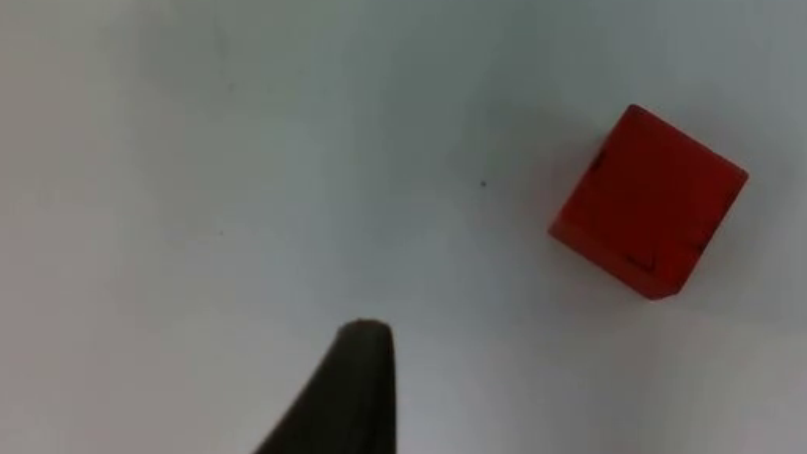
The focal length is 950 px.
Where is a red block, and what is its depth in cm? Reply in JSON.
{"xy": [644, 212], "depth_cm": 33.6}
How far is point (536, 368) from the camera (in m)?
0.38
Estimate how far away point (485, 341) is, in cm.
38.1
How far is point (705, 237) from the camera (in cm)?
33.4
